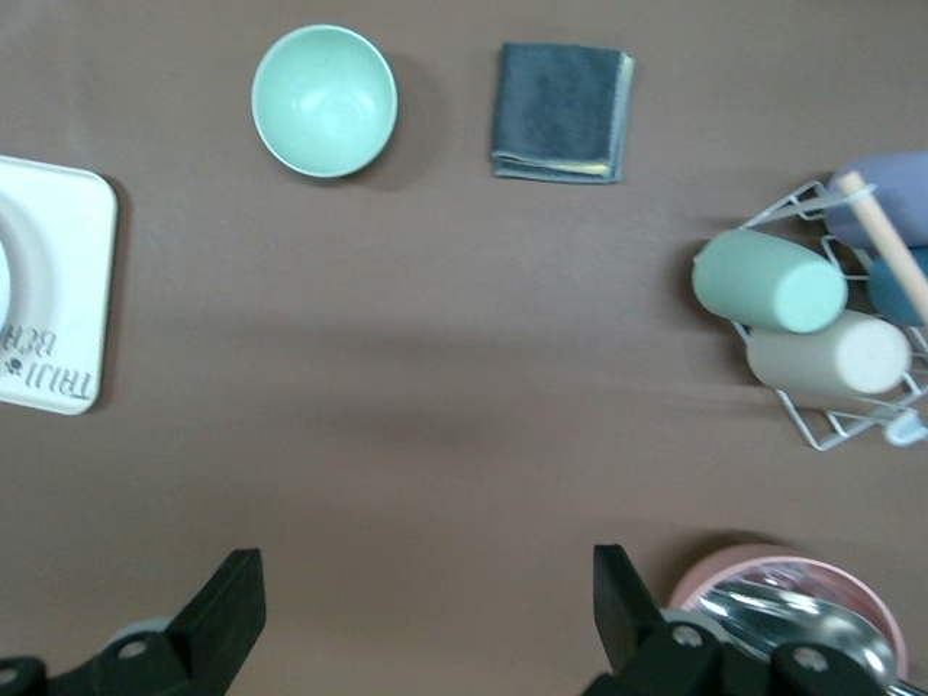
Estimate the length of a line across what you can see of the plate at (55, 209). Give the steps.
True size ≈ 26.9 cm
Edges: (58, 166), (58, 412)
Apparent size = 412 − 166 = 246 px
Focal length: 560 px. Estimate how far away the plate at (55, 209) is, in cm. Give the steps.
Distance from the camera = focal length × true size / apparent size = 560 × 26.9 / 246 = 61.2 cm
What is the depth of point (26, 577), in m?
0.657
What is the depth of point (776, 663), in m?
0.096
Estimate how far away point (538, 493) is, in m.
0.587
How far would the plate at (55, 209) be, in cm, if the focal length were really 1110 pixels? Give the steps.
Distance from the camera = focal length × true size / apparent size = 1110 × 26.9 / 246 = 121.4 cm
